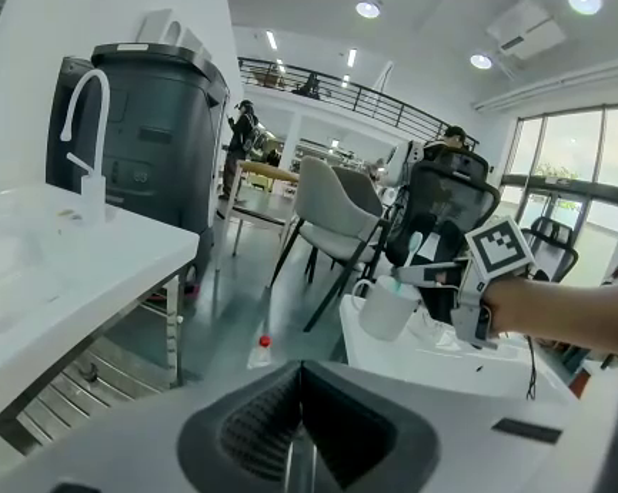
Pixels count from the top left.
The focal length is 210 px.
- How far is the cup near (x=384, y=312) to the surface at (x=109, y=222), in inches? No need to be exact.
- 23in.
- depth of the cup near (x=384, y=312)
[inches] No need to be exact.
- 13in.
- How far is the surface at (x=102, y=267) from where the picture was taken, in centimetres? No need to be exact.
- 25cm.
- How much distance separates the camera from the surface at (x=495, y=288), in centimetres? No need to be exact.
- 21cm.
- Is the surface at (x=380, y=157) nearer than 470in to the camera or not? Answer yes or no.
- Yes.
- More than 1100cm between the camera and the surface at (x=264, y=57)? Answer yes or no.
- No.
